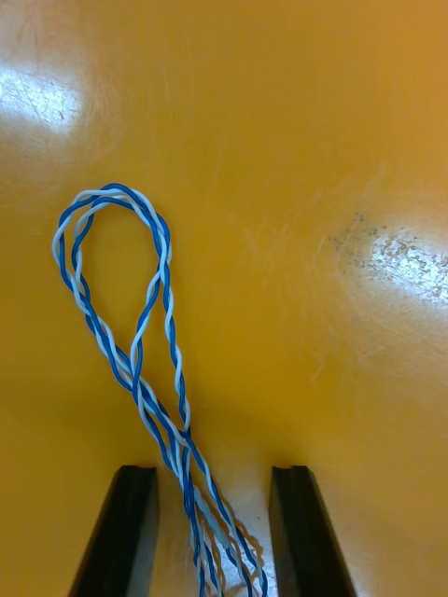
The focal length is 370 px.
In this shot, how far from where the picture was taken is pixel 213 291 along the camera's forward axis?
0.093 metres

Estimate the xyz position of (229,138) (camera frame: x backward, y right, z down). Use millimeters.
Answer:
(-87, 3, -38)

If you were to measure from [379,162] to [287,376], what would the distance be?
0.058 meters

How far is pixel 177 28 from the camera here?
83 millimetres

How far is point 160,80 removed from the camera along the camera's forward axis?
8.5 cm

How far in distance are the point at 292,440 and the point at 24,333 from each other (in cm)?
7.7

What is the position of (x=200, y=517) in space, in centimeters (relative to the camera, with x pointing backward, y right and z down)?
(-10.3, -0.4, 6.2)

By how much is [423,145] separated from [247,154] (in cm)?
4.2

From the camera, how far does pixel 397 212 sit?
9.0 centimetres

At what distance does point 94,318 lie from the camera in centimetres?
9.2

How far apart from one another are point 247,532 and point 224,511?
0.010 metres

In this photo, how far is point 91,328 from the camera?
9.3 cm

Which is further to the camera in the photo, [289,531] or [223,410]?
[223,410]

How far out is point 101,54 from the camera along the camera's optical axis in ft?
0.274

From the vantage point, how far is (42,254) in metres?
0.092

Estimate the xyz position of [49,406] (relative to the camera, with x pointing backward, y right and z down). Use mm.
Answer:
(-99, -45, 29)

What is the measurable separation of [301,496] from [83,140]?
10.0 cm

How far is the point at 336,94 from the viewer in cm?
8.5
